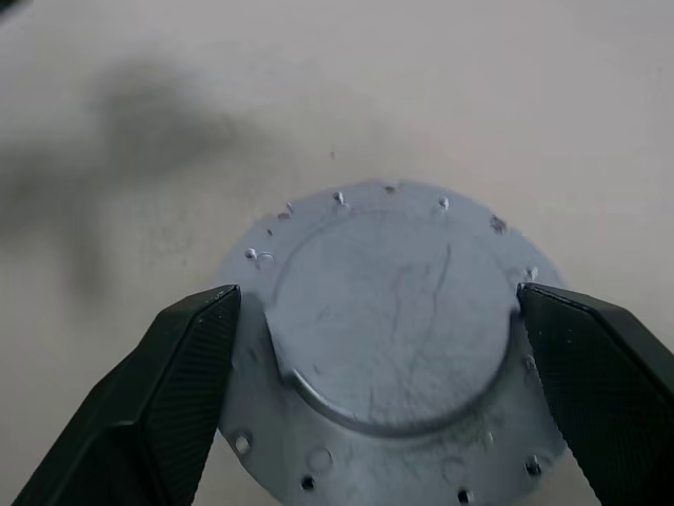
1. Can you tell how far the surface at (458, 343) is from the camera?
Approx. 92 millimeters.
2. Please report the distance between the lens and the surface at (374, 419).
Approx. 83 millimeters.
3. Is it the case that the surface at (548, 448) lies farther from the camera than the surface at (172, 273)? (Y/N)
N.
4. Which one is closer to the lens, the surface at (160, 78) or the surface at (612, 333), in this image?
The surface at (612, 333).
5. How far back from the lens is the surface at (158, 265)?
Approx. 151 millimeters.
6. Please estimate how far the surface at (548, 448) lies from the surface at (458, 343).
Approx. 26 millimeters.
